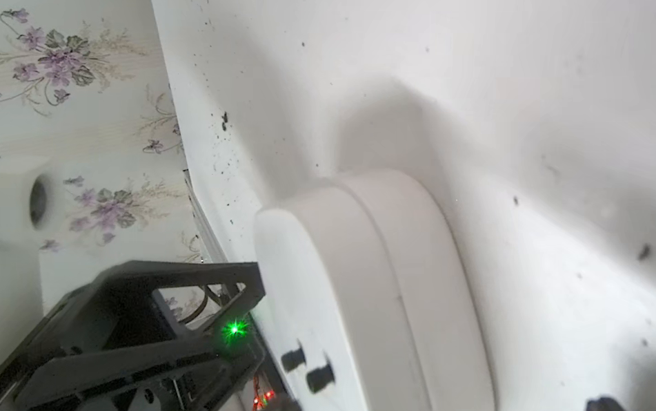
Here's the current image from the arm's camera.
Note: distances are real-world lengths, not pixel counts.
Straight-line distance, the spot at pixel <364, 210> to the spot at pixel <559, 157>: 5.6 cm.
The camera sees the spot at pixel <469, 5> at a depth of 9.8 cm.
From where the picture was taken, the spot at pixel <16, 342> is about 23.1 cm away.
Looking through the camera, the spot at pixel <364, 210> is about 12.9 cm away.
